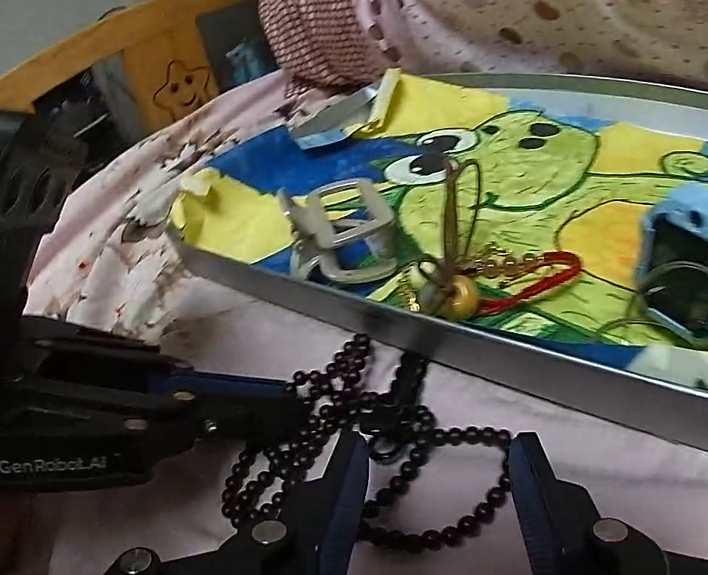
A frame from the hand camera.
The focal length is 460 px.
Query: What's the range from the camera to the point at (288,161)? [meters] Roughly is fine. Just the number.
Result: 0.34
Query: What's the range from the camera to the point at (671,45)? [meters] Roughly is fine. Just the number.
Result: 0.21
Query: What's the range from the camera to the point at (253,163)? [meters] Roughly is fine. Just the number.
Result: 0.32
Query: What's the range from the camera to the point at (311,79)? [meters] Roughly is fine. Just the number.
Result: 0.54
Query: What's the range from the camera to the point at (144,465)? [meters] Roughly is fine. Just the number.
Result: 0.12
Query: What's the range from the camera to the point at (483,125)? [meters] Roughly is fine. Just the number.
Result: 0.32
